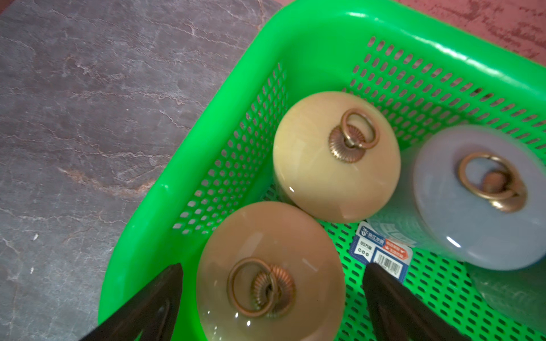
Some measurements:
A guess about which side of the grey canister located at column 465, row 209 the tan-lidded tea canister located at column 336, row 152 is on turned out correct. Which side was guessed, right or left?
left

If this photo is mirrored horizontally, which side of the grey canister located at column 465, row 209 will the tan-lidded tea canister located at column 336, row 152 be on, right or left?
right

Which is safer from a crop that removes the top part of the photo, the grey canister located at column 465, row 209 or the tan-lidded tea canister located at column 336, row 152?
the grey canister

